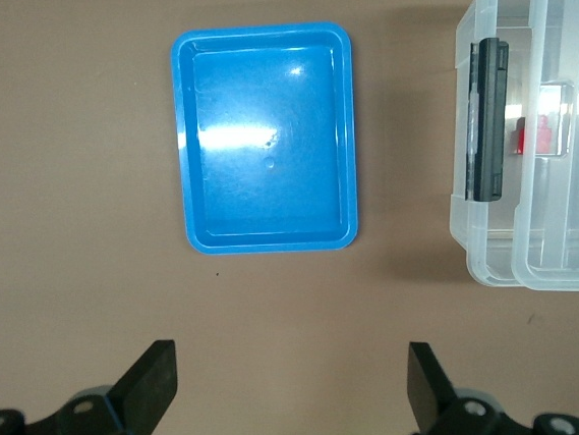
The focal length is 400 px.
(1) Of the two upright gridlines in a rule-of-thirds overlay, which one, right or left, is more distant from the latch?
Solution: left
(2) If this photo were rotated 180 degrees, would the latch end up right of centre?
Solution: no
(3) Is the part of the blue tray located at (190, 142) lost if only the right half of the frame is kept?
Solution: yes
